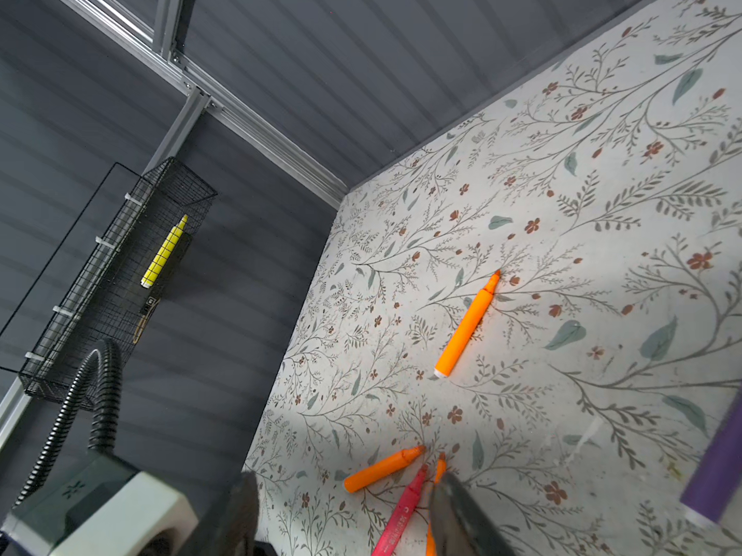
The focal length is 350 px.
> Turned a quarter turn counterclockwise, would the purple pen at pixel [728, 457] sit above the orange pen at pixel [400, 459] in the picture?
yes
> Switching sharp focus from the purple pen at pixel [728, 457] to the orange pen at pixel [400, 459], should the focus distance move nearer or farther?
farther
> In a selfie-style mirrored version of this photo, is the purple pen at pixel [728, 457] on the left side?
yes
